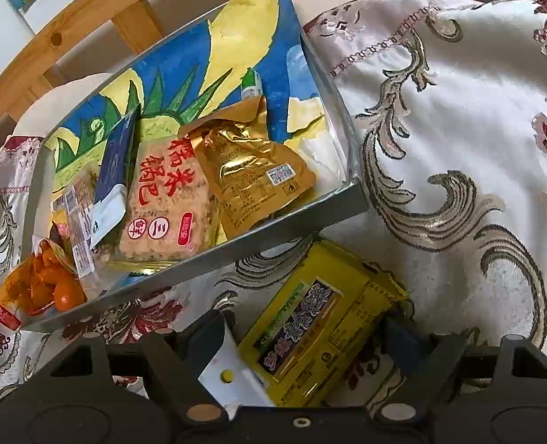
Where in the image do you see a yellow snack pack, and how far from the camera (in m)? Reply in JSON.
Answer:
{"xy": [321, 322], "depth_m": 0.148}

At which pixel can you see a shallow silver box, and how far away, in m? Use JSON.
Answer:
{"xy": [307, 212], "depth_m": 0.163}

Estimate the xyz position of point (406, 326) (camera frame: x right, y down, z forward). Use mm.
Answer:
(47, 38, 109)

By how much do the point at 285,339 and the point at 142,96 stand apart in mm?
295

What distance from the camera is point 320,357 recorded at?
14.0cm

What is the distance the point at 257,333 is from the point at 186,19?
13.86 inches

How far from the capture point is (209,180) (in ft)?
0.684

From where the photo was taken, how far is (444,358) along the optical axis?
0.237 ft

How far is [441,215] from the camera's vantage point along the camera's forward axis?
15.0 centimetres

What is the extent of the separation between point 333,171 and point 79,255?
203 mm

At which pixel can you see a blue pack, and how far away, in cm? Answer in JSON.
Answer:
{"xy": [113, 167], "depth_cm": 25.6}

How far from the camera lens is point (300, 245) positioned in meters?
0.183

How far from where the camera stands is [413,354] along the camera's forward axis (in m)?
0.096

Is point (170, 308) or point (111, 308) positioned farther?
point (111, 308)

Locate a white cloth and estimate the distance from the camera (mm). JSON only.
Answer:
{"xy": [475, 154], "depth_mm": 149}

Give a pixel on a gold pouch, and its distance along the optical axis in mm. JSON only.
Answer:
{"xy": [250, 172], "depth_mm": 189}

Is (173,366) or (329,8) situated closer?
(173,366)

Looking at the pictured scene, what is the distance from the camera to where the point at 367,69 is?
201 mm

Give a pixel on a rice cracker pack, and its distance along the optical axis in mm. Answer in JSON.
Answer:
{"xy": [166, 198], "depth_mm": 218}

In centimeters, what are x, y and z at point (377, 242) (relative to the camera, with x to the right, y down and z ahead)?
(5.2, 1.0, 16.0)

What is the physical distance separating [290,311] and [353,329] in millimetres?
34

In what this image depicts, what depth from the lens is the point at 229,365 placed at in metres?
0.155

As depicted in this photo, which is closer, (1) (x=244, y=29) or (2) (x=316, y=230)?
(2) (x=316, y=230)
